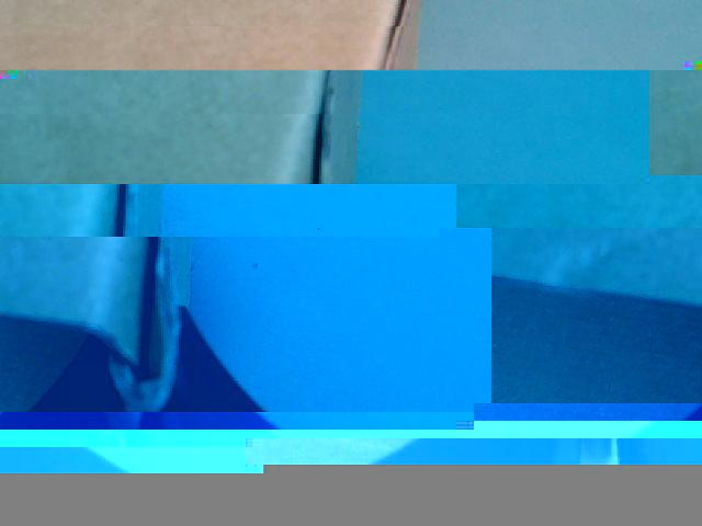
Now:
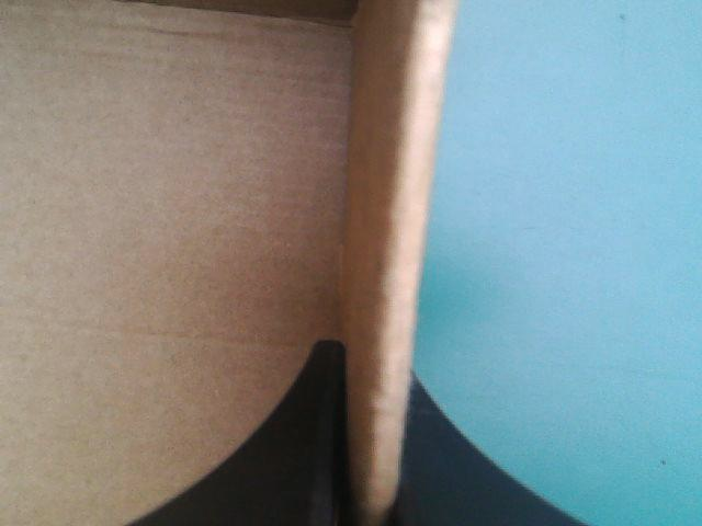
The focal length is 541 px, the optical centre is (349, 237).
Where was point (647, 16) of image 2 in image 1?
[559, 28]
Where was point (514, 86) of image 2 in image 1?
[493, 56]
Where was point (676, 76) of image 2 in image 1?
[574, 55]
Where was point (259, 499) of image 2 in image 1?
on the gripper
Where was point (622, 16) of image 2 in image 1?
[546, 27]
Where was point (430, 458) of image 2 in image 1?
on the gripper
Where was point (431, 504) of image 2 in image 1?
on the gripper
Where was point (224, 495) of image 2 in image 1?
on the gripper
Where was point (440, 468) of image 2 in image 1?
on the gripper
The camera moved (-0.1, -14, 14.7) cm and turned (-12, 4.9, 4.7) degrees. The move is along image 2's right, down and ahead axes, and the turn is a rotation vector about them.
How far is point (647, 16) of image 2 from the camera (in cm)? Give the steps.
Match in image 1: (559, 28)
Lens distortion: small
With the camera's turn undone = (559, 28) rotated by (12, -4.9, -4.7) degrees = (504, -124)
Disparity in x = 504 − 647 = -143 px
Pixels from centre = 504 − 349 = 155 px
Depth = (focal length × move right − pixels from centre × move ahead) / disparity = (541 × (-0.1) − 155 × 14.7) / (-143) = (-54.1 − 2278.5) / (-143) = -2332.6 / (-143) = 16.3 cm
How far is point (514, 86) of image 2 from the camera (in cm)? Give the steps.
Match in image 1: (493, 56)
Lens distortion: small
With the camera's turn undone = (493, 56) rotated by (12, -4.9, -4.7) degrees = (435, -87)
Disparity in y = -87 − 86 = -173 px
Pixels from centre = -87 − 237 = -324 px
Depth = (focal length × move down − pixels from centre × move ahead) / disparity = (541 × (-14) − (-324) × 14.7) / (-173) = (-7574 − (-4762.8)) / (-173) = -2811.2 / (-173) = 16.2 cm
